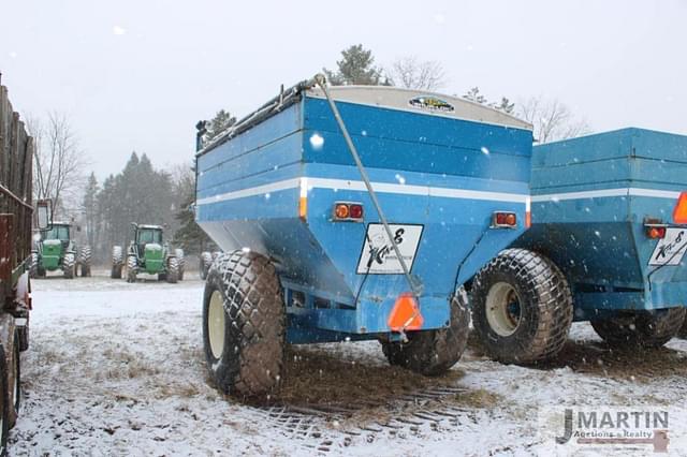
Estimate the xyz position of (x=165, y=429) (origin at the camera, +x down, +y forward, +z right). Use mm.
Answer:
(1349, 3803, -1191)

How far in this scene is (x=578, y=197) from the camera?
585cm

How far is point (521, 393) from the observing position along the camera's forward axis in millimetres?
4832

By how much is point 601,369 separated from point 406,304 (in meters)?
2.84

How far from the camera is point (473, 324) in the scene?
6.68 m

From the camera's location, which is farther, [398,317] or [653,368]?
[653,368]

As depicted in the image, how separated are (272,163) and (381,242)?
1.03m

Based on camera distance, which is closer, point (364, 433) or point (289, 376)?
point (364, 433)

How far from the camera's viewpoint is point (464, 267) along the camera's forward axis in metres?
4.69

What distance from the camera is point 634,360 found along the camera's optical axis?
6.41 m

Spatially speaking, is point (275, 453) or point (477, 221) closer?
point (275, 453)

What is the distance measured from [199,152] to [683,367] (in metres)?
5.90

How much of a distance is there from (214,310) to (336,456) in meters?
2.09

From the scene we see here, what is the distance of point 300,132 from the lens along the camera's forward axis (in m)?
3.89

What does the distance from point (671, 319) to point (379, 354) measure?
3.54 meters

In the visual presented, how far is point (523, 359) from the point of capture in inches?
232

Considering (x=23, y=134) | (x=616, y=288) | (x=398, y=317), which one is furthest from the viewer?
(x=616, y=288)

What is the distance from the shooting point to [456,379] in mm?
5301

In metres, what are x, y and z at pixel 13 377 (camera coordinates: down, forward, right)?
(0.92, 3.50, -2.04)

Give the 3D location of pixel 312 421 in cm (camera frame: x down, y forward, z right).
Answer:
(138, 408, -22)

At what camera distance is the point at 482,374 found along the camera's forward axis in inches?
216

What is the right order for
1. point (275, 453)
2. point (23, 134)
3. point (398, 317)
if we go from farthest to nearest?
point (23, 134)
point (398, 317)
point (275, 453)

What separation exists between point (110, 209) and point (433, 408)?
198ft
